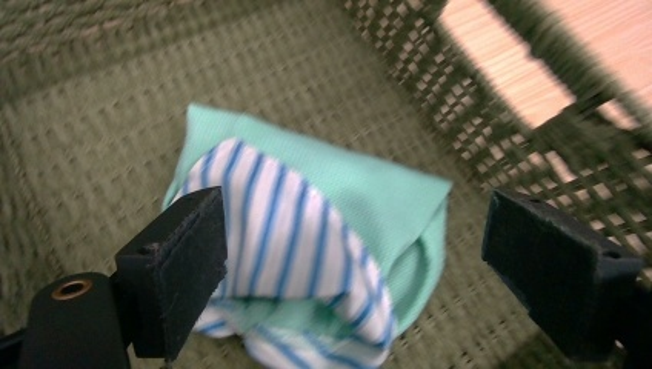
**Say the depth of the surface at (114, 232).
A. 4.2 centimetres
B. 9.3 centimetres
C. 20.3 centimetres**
C

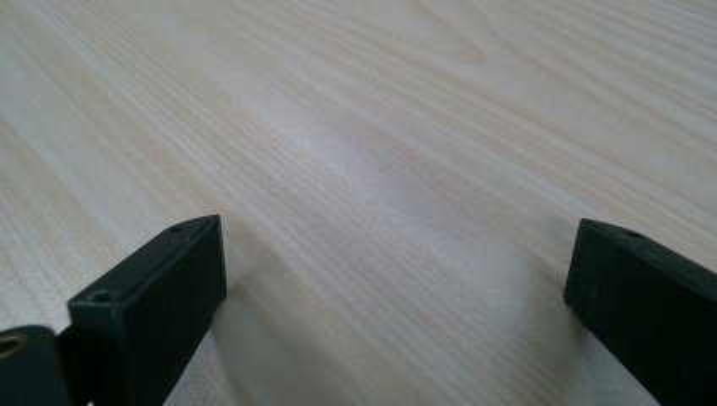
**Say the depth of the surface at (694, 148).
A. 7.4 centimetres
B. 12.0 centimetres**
B

